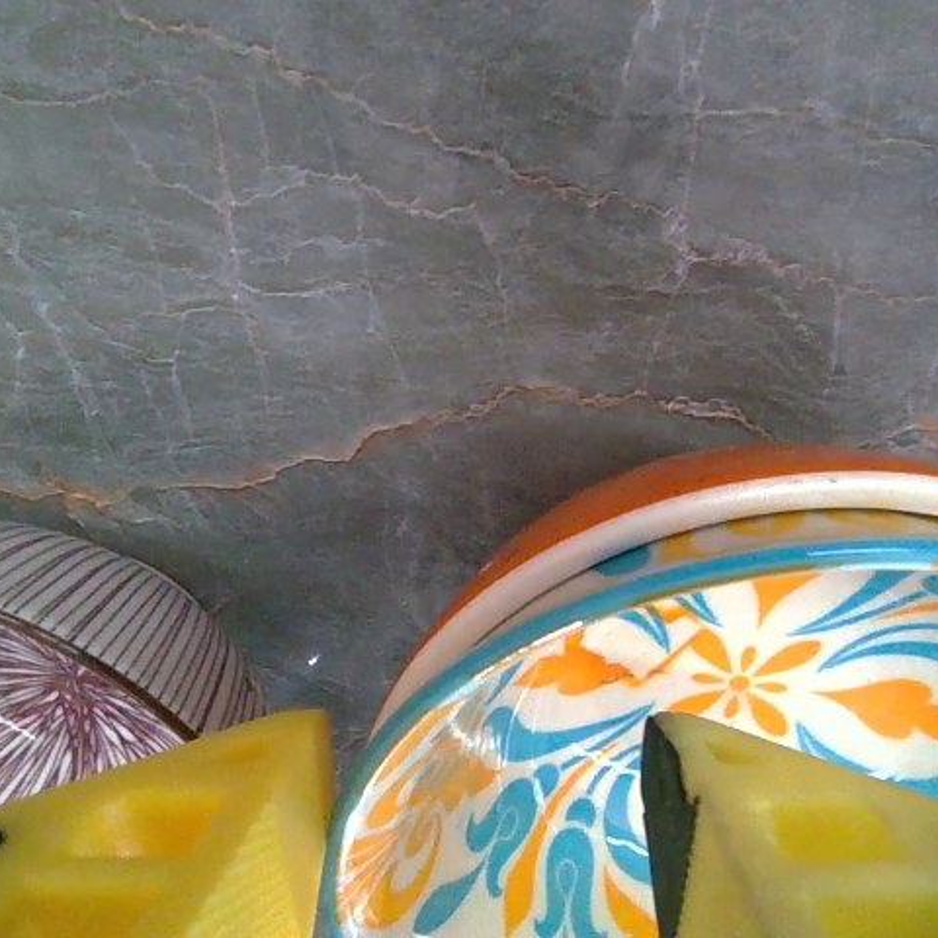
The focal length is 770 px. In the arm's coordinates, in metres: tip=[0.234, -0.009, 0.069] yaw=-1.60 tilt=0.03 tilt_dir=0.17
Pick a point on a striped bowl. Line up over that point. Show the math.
Striped bowl: pixel (4, 665)
Going straight down, the gripper lands at: (495, 521)
Offset right in the picture ≈ -0.099 m
Offset up in the picture ≈ -0.026 m
Picture right, in the arm's axes = (cos(yaw), sin(yaw)) = (cos(-1.60), sin(-1.60)) = (-0.029, -1.000)
Picture up, in the arm's axes = (-sin(yaw), cos(yaw)) = (1.000, -0.029)
Move = offset right * picture right + offset up * picture up = -0.099 * (-0.029, -1.000) + (-0.026) * (1.000, -0.029) = (-0.023, 0.100) m
Target = tip + move = (0.234, -0.009) + (-0.023, 0.100) = (0.211, 0.091) m
Distance to move = sqrt((-0.023)^2 + 0.100^2) = 0.103 m
Lined up already (within 0.02 m)? 0.103 >= 0.02, so no
